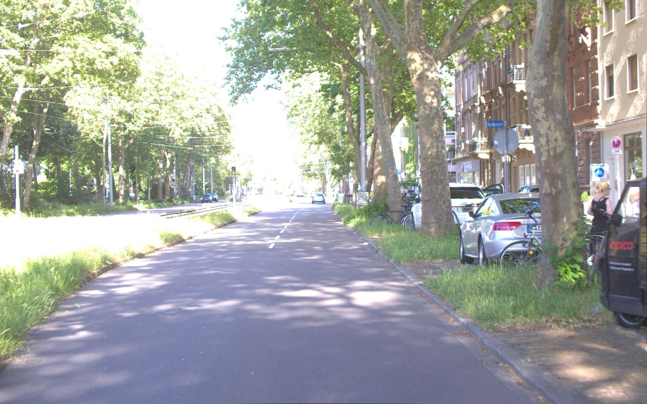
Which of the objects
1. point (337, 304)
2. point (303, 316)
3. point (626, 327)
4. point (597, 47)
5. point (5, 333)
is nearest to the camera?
point (5, 333)

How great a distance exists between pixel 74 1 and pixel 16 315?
57.9m

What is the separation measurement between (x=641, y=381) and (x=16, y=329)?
18.9ft

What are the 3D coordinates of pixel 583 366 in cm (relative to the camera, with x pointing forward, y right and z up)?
(927, 211, -135)

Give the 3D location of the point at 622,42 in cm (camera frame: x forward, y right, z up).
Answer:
(5079, 1323, 678)

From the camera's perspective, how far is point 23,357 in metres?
10.2

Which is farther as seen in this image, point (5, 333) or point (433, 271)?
point (433, 271)

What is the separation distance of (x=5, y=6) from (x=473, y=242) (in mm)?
56730

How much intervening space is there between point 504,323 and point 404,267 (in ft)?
35.8

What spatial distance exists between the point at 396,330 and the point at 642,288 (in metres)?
2.71

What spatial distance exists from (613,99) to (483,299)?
136 ft

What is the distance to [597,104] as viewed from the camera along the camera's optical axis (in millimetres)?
55077

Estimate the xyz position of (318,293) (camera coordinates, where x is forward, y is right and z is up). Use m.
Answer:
(17.23, -0.04, -1.41)

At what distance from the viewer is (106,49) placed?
67281mm

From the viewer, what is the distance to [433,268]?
70.8 ft

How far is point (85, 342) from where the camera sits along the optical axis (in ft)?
37.6

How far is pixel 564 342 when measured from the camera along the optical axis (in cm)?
1066

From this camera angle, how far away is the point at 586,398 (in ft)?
26.2

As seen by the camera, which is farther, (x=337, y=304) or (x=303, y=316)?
(x=337, y=304)

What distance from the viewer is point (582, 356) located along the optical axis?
978 centimetres

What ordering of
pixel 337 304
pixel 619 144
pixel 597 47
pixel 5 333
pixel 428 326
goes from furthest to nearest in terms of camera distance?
pixel 597 47
pixel 619 144
pixel 337 304
pixel 428 326
pixel 5 333

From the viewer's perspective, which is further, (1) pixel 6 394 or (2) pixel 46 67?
(2) pixel 46 67

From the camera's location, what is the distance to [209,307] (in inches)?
589
